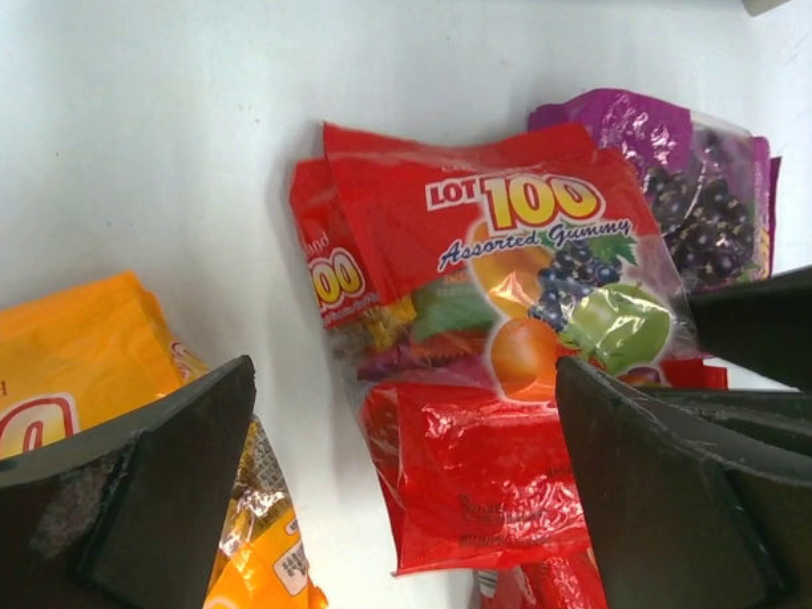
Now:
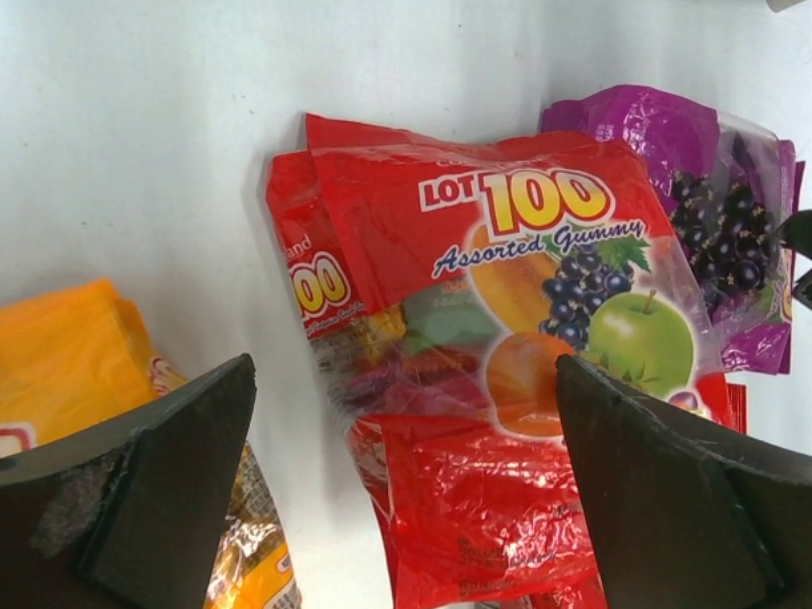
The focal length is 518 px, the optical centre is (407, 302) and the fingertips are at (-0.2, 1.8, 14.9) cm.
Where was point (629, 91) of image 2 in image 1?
[606, 94]
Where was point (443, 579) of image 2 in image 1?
[444, 534]
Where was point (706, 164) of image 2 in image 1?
[680, 160]
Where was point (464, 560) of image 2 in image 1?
[465, 516]
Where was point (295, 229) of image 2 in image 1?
[314, 227]
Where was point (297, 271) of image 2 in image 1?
[315, 266]
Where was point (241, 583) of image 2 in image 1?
[253, 543]
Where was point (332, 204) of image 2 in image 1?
[348, 204]
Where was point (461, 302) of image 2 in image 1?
[462, 292]
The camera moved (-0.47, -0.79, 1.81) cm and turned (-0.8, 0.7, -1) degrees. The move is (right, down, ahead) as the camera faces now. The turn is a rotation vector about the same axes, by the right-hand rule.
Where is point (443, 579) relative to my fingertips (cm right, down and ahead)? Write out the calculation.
In image 1: (444, 534)
Lens distortion: small
Without the rotation = (444, 534) rotated by (0.8, -0.7, 1) degrees = (433, 526)
Parallax in y = 526 - 579 = -53 px
Pixels from centre = 526 - 302 = 224 px
Depth = (focal length · move down - pixels from centre · move ahead) / parallax = (518 · (-0.79) - 224 · 1.81) / (-53) = (-409.22 - 405.44) / (-53) = -814.66 / (-53) = 15.4 cm
Right of the camera ≈ 1.1 cm
Down from the camera ≈ 8.4 cm
From the fingertips = (right, down, depth) - fingertips = (1.1, 8.4, 15.4) - (-0.2, 1.8, 14.9) = (1.3, 6.6, 0.5) cm
Would closing now pinch that exact spot? no
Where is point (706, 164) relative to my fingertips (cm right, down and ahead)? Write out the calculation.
In image 1: (680, 160)
Lens distortion: small
Without the rotation = (680, 160) rotated by (0.8, -0.7, 1) degrees = (675, 158)
Parallax in x = 675 - 706 = -31 px
Pixels from centre = 675 - 407 = 268 px
Depth = (focal length · move right - pixels from centre · move ahead) / parallax = (518 · (-0.47) - 268 · 1.81) / (-31) = (-243.46 - 485.08) / (-31) = -728.54 / (-31) = 23.5 cm
Right of the camera ≈ 13.8 cm
Down from the camera ≈ -6.3 cm
From the fingertips = (right, down, depth) - fingertips = (13.8, -6.3, 23.5) - (-0.2, 1.8, 14.9) = (14.0, -8.1, 8.6) cm
Would closing now pinch that exact spot? no
